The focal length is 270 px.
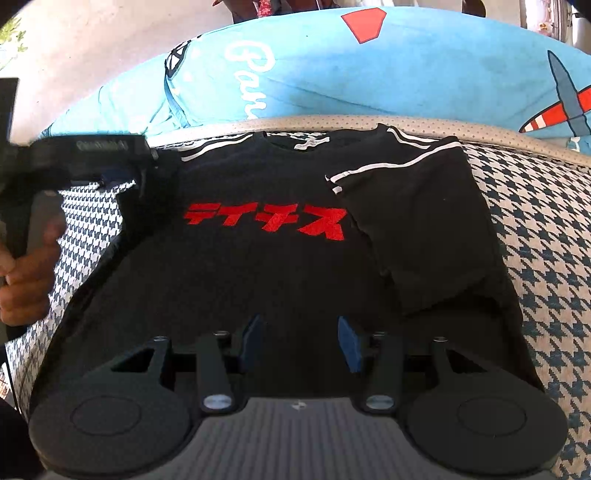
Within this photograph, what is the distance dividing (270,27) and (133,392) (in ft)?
1.444

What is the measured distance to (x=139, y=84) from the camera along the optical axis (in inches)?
16.23

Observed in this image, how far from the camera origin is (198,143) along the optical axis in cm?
39.7

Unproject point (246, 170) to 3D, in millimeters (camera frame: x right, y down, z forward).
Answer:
(-57, -96, 295)

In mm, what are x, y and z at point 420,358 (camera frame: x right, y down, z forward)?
(39, 33, 78)

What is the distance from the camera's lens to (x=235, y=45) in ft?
1.067

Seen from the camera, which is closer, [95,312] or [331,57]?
[95,312]

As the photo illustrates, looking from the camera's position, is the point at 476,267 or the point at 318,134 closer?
the point at 476,267

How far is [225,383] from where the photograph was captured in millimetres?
64

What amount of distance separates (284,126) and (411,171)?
199 millimetres

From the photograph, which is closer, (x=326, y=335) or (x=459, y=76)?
(x=326, y=335)

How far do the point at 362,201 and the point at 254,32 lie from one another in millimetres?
323

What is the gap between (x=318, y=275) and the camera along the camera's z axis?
0.647 feet

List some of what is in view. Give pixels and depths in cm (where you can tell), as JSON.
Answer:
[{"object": "black T-shirt", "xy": [259, 281], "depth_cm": 20.6}, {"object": "houndstooth sofa seat", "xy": [547, 236]}, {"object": "blue printed cushion", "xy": [406, 63], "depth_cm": 26.9}]

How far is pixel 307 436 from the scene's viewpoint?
0.153 ft

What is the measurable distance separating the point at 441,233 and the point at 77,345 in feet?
1.146

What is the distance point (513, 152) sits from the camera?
0.810ft

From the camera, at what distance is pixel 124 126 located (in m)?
0.483
